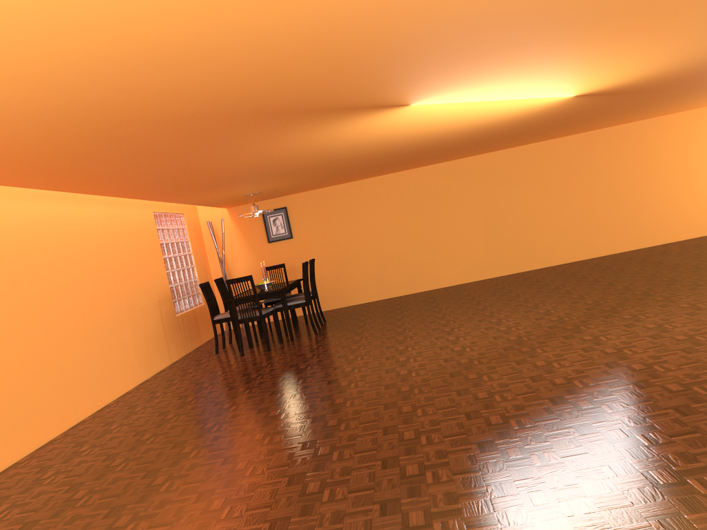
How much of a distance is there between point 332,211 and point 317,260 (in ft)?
2.39

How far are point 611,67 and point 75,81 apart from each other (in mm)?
3237

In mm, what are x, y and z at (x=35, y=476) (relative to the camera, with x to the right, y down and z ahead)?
(-1840, 1225, 3543)

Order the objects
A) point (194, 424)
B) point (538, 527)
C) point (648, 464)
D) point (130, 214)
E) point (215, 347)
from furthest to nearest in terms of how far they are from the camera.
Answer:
point (215, 347)
point (130, 214)
point (194, 424)
point (648, 464)
point (538, 527)

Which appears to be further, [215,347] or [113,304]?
[215,347]

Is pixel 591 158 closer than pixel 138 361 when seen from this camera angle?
No

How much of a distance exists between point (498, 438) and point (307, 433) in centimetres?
109

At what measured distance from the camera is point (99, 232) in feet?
18.7

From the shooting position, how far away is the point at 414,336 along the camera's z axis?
5.44m

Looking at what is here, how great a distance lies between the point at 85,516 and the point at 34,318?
2.15 metres

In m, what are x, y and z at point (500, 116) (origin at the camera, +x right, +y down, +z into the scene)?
(1.23, -1.25, 5.15)

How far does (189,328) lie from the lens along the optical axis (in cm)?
751

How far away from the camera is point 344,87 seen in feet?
9.85

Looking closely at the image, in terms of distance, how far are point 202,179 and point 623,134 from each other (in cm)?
595

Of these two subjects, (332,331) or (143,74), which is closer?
(143,74)

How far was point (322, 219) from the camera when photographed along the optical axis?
28.4ft

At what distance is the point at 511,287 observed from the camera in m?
7.24

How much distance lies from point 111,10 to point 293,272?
23.5 feet

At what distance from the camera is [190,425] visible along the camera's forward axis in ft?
13.0

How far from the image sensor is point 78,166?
359cm

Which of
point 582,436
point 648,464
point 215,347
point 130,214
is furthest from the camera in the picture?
point 215,347

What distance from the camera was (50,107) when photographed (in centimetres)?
235

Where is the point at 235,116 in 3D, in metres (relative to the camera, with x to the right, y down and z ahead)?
(-0.60, -0.76, 3.13)
